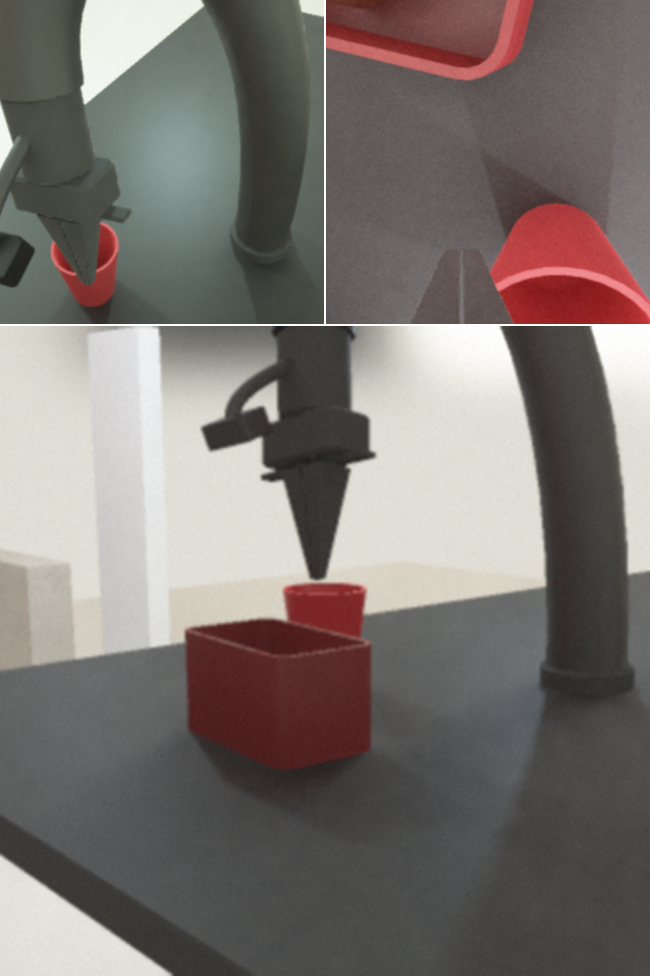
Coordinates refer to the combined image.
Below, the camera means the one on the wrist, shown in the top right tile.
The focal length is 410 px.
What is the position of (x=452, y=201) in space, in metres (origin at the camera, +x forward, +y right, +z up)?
(0.253, -0.022, -0.024)

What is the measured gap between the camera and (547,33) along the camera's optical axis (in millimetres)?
220

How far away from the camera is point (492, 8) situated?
0.217 metres

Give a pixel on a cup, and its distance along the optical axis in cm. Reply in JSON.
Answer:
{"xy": [580, 312], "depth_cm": 23.1}

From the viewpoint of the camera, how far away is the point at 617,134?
0.229 m

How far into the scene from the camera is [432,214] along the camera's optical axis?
0.257 m

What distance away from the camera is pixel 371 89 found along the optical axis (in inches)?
9.47

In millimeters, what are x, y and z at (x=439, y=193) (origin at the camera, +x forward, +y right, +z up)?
(252, -30, -20)

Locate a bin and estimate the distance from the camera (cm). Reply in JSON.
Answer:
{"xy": [408, 16], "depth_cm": 22.4}

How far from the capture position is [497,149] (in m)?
0.240

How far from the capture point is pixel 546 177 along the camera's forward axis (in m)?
0.241

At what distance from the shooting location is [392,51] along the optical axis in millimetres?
149
